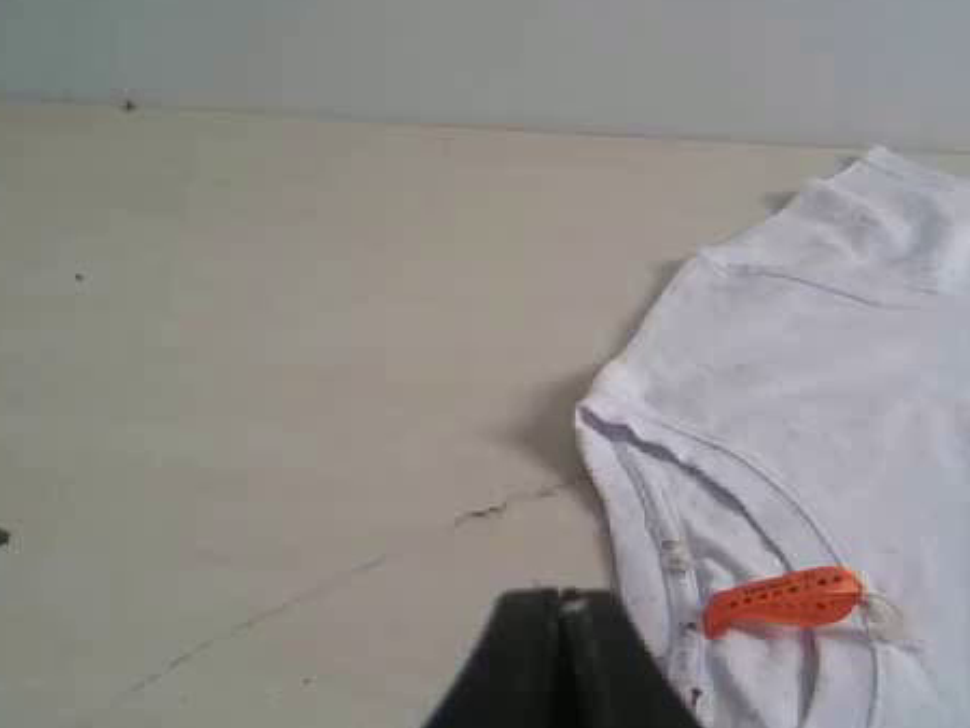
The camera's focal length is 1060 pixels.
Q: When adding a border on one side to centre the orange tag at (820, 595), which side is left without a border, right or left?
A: left
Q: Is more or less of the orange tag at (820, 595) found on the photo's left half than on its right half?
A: less
